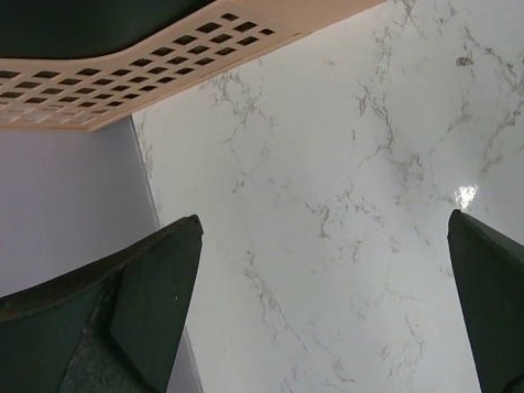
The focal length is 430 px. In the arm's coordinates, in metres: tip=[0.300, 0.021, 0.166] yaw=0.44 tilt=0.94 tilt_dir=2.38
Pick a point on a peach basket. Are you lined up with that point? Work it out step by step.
Peach basket: at (48, 95)
Where the gripper would land if it went straight down: (428, 193)
Error right in the image: about -0.251 m
Error up in the image: about 0.071 m
Image right, in the arm's axes = (cos(yaw), sin(yaw)) = (cos(0.44), sin(0.44)) = (0.905, 0.426)
Image up, in the arm's axes = (-sin(yaw), cos(yaw)) = (-0.426, 0.905)
Move = error right * image right + error up * image up = -0.251 * (0.905, 0.426) + 0.071 * (-0.426, 0.905) = (-0.257, -0.043) m
Target = tip + move = (0.300, 0.021) + (-0.257, -0.043) = (0.043, -0.022) m
Distance to move = sqrt((-0.257)^2 + (-0.043)^2) = 0.261 m
Lined up (within 0.02 m)? 0.261 >= 0.02, so no
